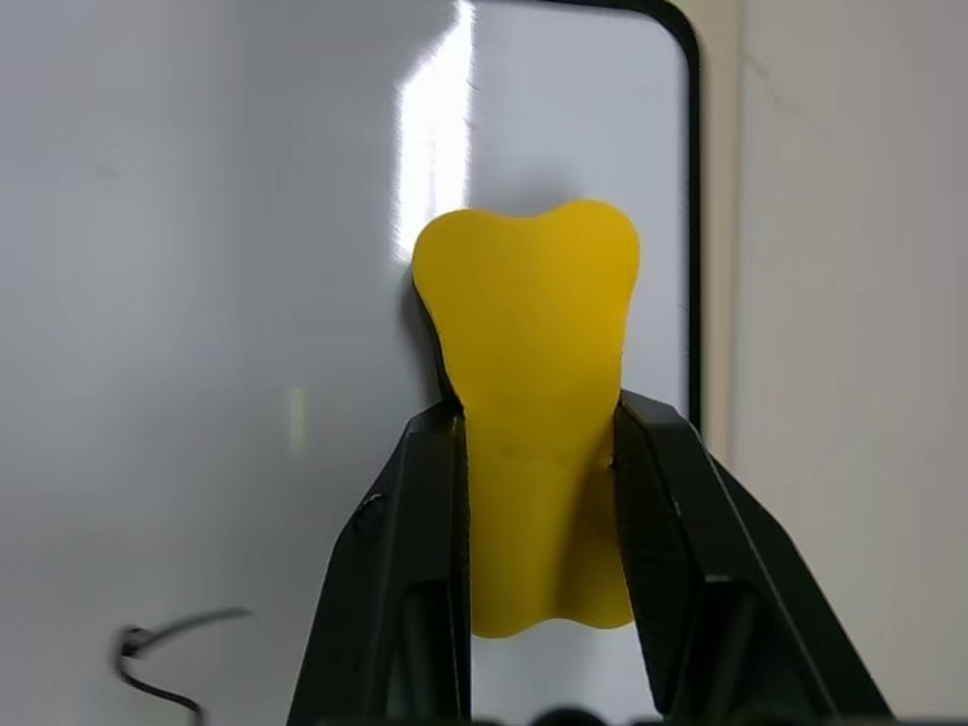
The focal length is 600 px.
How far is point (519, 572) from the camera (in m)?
0.094
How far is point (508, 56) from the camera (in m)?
0.106
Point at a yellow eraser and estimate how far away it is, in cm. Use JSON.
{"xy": [531, 347], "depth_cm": 9.0}
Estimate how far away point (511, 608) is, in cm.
9.5
